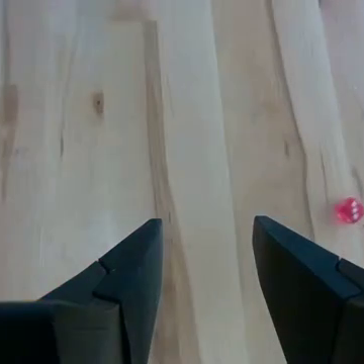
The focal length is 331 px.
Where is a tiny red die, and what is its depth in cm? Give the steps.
Pixel: (350, 211)
Opposite edges: (349, 197), (349, 223)
Apparent span = 223 - 197 = 26 px
True span ≈ 1.8 cm
Depth = focal length · true span / apparent span = 331 · 1.8 / 26 = 22.9 cm
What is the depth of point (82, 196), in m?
0.234
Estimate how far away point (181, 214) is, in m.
0.233
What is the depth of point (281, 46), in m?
0.258
